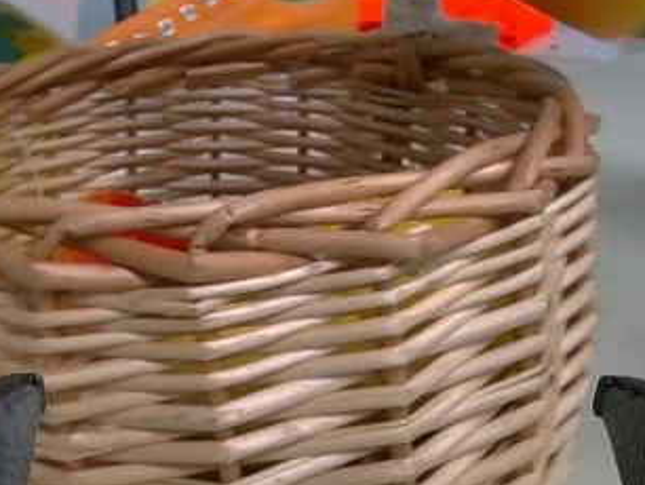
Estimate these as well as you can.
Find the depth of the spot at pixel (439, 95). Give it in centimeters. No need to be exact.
28

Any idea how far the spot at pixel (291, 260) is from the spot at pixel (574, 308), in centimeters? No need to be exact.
8

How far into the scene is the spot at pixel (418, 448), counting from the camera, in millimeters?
168

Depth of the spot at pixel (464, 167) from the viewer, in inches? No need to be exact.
6

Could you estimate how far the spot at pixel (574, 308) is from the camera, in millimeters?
197

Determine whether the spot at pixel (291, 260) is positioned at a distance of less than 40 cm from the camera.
yes

